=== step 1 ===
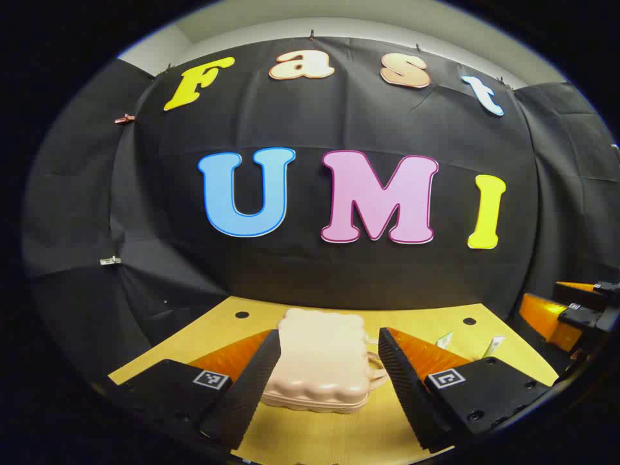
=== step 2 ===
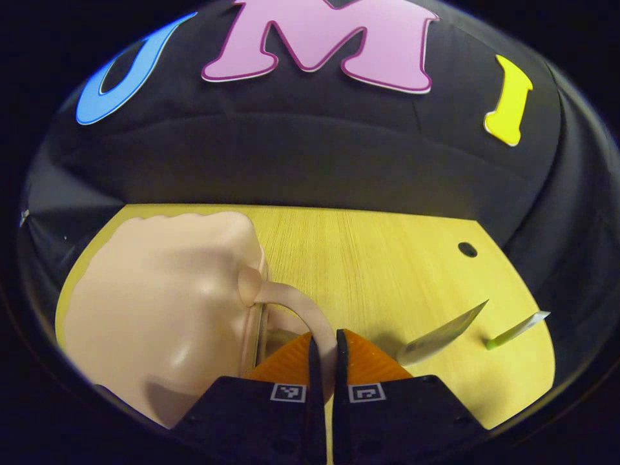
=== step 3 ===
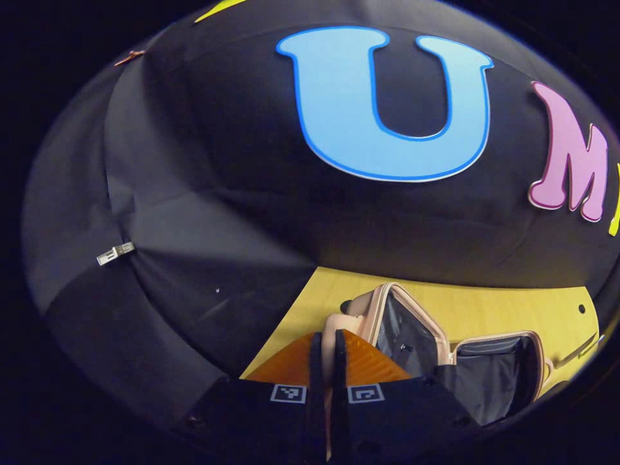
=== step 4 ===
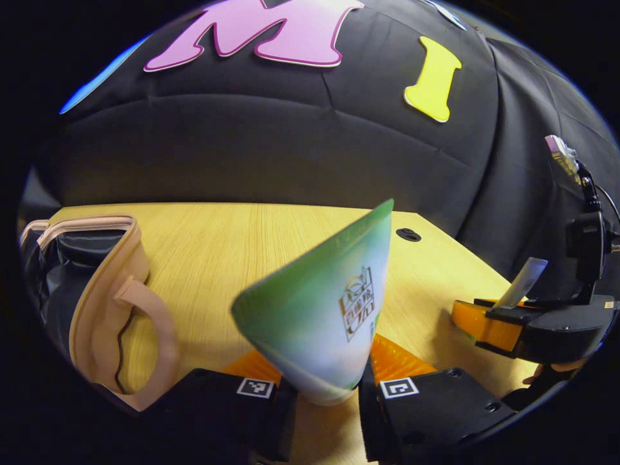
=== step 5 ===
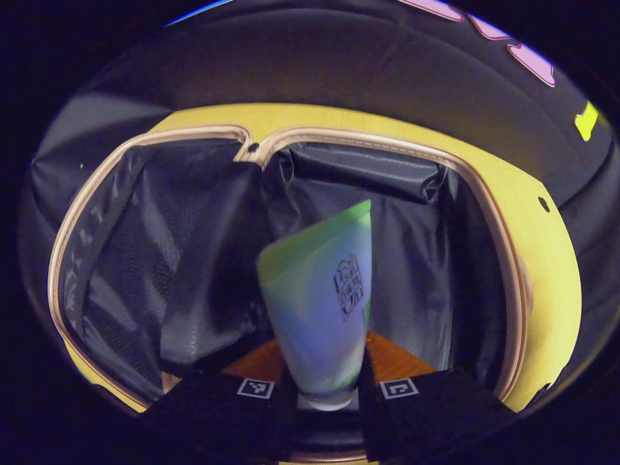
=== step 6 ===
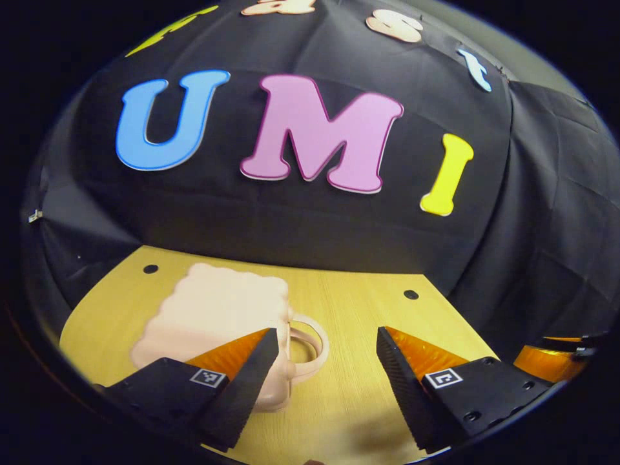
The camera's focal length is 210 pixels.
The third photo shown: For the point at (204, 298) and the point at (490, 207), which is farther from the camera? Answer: The point at (204, 298)
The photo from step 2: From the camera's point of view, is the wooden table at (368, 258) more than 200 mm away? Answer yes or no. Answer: Yes
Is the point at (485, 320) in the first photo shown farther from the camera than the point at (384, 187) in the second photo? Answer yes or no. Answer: Yes
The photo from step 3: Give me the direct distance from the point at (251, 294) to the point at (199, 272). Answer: 165 mm
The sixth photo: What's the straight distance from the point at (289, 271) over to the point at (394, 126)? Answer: 573 mm
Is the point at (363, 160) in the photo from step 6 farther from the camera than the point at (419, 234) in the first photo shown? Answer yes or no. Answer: No
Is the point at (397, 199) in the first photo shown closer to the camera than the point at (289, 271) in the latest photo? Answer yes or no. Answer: Yes
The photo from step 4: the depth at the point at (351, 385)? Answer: 70 mm
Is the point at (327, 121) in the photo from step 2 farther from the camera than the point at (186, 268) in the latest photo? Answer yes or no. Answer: No
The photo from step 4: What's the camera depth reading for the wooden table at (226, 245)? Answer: 277 mm
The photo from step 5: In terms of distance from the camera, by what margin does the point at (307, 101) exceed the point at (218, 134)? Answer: 136 mm
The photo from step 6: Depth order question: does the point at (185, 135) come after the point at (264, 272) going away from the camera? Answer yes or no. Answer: No
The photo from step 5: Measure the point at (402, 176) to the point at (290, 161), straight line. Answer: 123 mm
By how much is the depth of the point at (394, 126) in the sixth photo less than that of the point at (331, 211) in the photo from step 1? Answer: 189 mm
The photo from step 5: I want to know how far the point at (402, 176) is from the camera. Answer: 206 mm
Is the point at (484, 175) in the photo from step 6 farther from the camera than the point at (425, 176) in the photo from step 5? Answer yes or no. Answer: Yes
